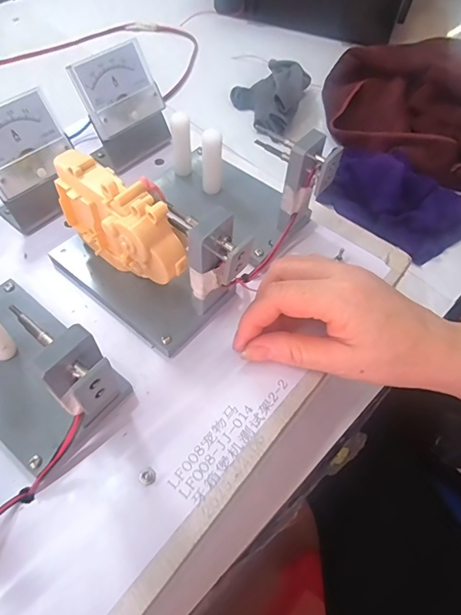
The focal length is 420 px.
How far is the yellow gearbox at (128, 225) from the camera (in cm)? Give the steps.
Opposite edges: (62, 153), (177, 276)
Real size ≈ 10.2 cm
Size in the image = √((177 − 62)² + (276 − 153)²) = 168 px
Depth = focal length × real size / size in the image = 420 × 10.2 / 168 = 25.5 cm
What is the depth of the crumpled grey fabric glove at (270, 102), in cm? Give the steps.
Opposite edges: (291, 60), (256, 129)
Real size ≈ 9.5 cm
Size in the image = √((291 − 256)² + (129 − 60)²) = 77 px
Depth = focal length × real size / size in the image = 420 × 9.5 / 77 = 51.8 cm
